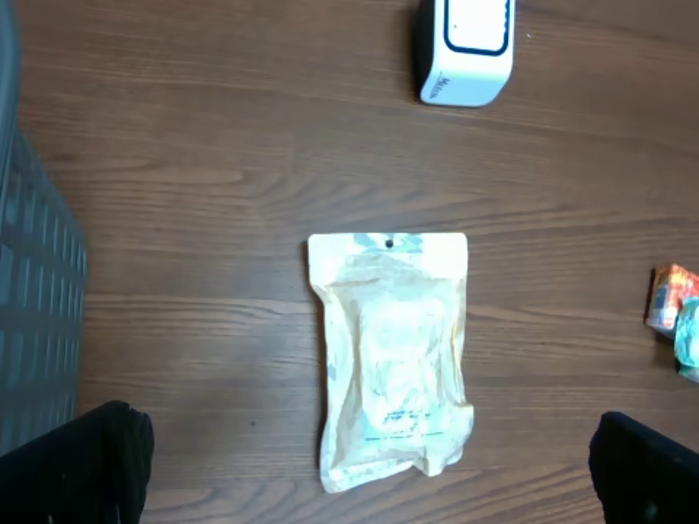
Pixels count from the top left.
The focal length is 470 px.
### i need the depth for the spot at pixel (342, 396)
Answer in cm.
41.6 cm

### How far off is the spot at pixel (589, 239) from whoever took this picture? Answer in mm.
540 mm

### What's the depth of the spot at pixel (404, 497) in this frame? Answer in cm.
44.0 cm

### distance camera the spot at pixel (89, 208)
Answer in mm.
422 mm

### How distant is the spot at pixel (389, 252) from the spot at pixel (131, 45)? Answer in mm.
317 mm

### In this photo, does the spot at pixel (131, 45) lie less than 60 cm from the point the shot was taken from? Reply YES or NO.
YES

